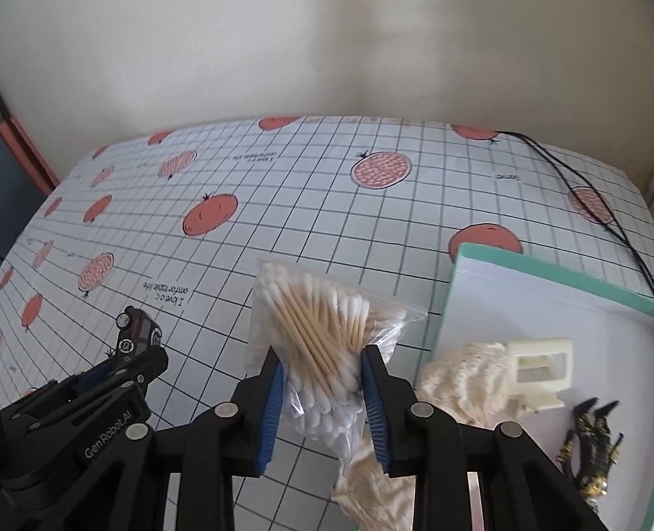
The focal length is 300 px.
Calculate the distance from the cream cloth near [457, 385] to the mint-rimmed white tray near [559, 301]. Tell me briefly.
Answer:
Straight-line distance, the cream cloth near [457, 385] to the mint-rimmed white tray near [559, 301]: 14.0 cm.
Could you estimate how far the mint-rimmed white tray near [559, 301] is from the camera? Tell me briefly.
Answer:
The range from the camera to the mint-rimmed white tray near [559, 301] is 18.9 cm.
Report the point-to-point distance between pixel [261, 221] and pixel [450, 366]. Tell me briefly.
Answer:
From pixel [261, 221] to pixel [450, 366] it is 23.1 cm.
